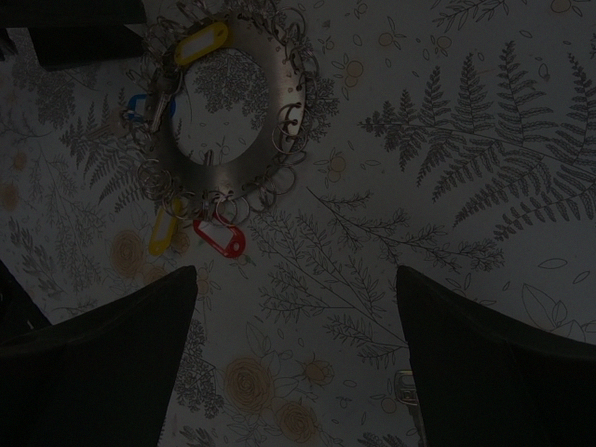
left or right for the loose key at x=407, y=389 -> right
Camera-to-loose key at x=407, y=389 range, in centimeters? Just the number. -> 21.3
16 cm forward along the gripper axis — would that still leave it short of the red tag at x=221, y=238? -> no
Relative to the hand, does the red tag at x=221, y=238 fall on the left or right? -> left
